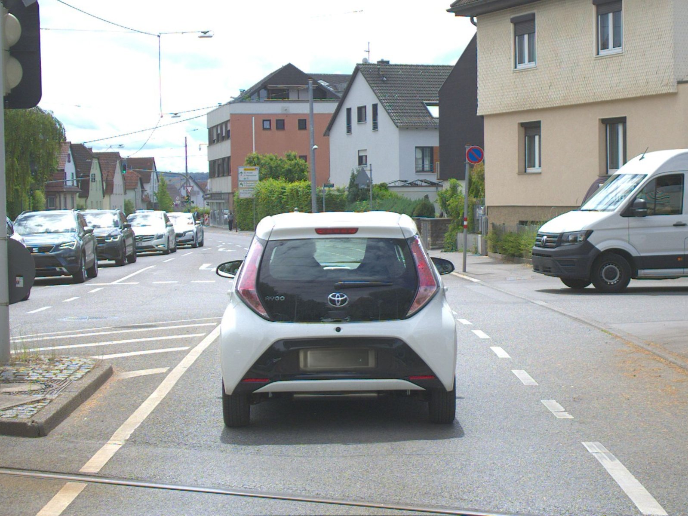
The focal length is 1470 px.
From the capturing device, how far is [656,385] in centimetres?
1272

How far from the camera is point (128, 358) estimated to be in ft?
47.1

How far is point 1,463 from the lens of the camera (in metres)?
9.03

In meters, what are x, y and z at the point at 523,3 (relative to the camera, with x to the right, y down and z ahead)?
(4.73, -6.67, 38.86)

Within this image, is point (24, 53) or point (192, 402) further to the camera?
point (24, 53)

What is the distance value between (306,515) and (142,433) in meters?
2.84

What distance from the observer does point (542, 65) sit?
39072mm

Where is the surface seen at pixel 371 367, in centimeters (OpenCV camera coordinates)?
(18, 70, 956)

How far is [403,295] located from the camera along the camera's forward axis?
31.1 ft

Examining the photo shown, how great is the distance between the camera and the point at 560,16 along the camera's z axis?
125ft

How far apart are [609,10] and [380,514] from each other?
30002 millimetres

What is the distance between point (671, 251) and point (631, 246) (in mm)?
754

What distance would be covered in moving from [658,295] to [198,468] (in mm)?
18309

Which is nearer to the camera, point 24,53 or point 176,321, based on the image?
point 24,53

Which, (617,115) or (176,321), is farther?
(617,115)

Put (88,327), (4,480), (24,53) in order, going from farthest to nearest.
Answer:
(88,327)
(24,53)
(4,480)

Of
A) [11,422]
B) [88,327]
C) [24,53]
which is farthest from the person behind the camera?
[88,327]

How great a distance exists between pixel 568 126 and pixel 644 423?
92.6 feet

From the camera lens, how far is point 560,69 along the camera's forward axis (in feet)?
125

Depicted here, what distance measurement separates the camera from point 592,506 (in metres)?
7.69

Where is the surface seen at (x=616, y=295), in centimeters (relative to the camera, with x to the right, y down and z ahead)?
(472, 64, 2550)

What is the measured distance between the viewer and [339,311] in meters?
9.47

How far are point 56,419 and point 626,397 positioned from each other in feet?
15.1
